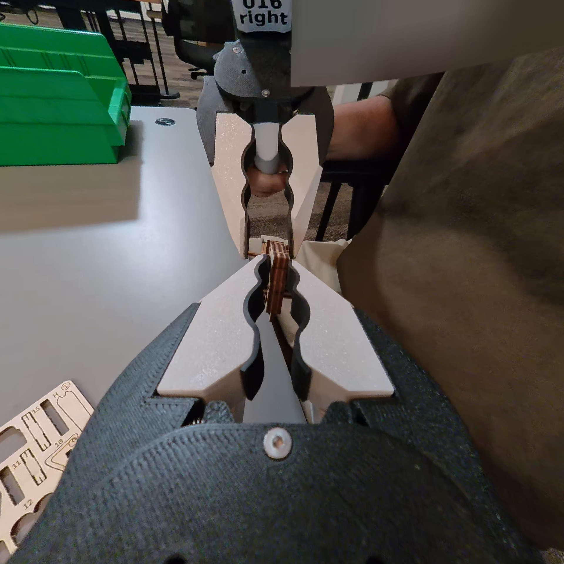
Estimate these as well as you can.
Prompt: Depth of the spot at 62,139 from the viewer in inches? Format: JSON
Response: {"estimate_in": 11.6}

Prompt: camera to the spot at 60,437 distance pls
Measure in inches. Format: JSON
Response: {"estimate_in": 5.6}

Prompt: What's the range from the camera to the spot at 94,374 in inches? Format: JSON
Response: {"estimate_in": 6.6}

